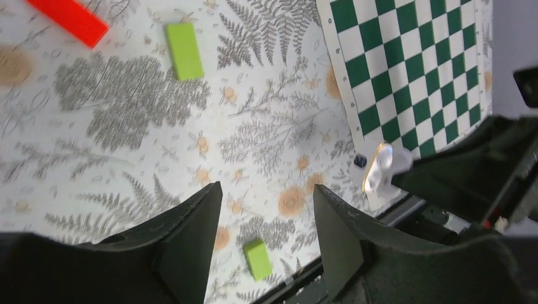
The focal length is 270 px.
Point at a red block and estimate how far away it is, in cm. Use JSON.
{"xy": [90, 31], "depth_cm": 22.2}
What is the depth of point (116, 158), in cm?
25.9
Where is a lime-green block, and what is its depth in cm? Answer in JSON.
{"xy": [180, 31], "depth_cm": 25.1}
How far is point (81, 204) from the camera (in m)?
0.253
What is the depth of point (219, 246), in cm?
32.9
